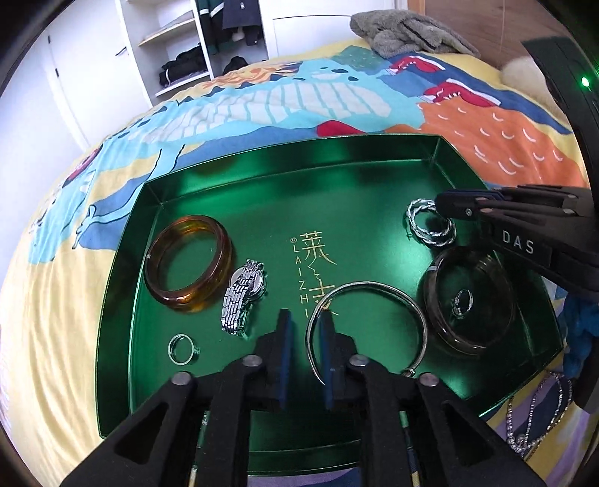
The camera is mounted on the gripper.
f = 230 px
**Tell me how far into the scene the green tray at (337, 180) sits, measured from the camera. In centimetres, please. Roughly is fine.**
~19 centimetres

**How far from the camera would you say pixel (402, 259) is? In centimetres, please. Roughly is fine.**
~15 centimetres

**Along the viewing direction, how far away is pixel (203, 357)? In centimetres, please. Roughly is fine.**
~12 centimetres

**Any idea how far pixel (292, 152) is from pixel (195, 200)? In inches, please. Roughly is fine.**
~4 inches

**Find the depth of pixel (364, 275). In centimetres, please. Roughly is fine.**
~14 centimetres

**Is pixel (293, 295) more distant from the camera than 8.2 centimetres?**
yes

